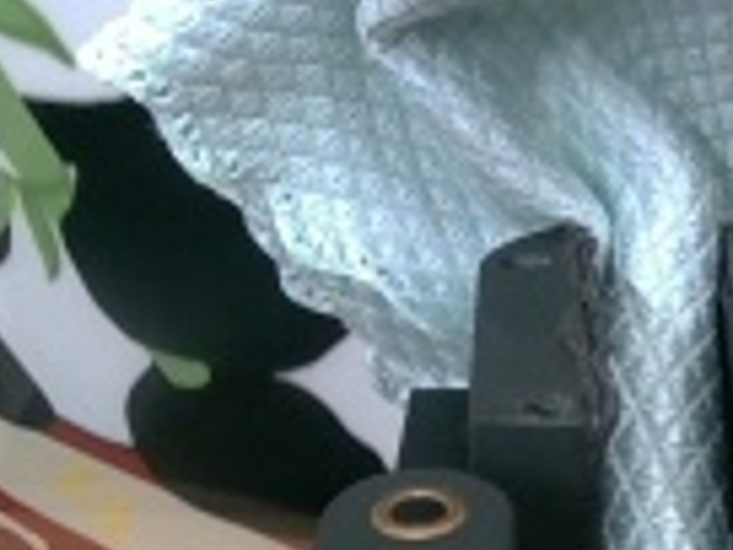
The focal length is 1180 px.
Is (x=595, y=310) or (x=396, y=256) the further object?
(x=396, y=256)

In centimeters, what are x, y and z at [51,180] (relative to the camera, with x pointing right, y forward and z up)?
(-4.4, 17.6, 1.4)

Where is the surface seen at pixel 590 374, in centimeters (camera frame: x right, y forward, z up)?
(1.5, 7.8, -0.7)

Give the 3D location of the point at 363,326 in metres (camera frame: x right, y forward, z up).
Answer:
(0.000, 0.120, -0.005)

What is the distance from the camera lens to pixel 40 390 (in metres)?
0.21

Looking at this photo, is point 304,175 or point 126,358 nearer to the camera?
point 304,175

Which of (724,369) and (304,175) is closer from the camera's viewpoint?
(724,369)

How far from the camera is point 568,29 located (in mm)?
90

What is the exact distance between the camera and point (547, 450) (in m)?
0.07

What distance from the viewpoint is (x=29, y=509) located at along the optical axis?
0.804 ft

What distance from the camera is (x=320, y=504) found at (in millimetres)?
184

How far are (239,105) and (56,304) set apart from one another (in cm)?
10.2

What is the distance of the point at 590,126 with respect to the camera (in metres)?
0.09

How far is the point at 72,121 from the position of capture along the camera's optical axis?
0.17m

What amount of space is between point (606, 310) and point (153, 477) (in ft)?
0.44

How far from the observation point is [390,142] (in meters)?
0.10

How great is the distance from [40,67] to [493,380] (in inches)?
4.16

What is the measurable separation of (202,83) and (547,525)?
1.89 inches

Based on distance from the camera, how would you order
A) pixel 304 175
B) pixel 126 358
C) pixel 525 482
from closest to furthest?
pixel 525 482 → pixel 304 175 → pixel 126 358

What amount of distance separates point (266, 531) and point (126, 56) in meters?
0.12

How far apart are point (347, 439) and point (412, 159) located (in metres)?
0.07

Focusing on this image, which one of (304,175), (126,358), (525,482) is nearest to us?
(525,482)

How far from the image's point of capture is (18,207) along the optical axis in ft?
0.61
